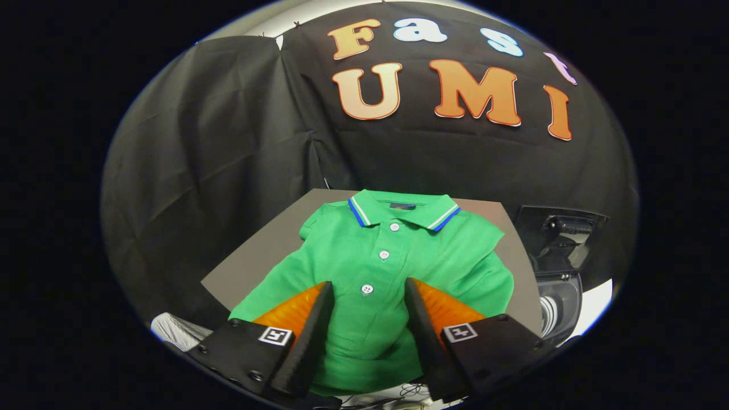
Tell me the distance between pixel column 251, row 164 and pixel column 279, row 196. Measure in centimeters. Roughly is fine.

21 cm

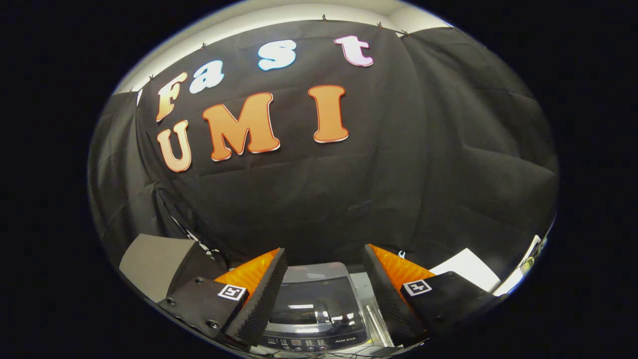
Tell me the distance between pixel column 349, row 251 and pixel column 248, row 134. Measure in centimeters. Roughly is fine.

105 cm

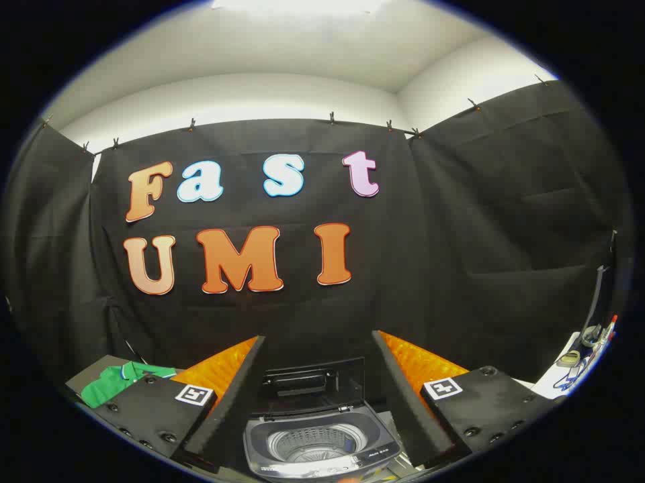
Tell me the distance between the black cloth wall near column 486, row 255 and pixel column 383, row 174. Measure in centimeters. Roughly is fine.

77 cm

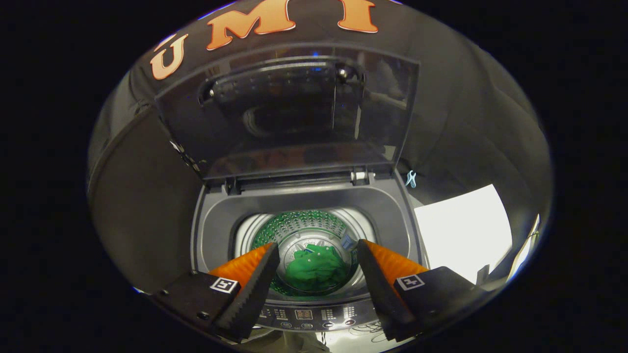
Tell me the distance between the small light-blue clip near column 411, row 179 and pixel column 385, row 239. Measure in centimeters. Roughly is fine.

107 cm

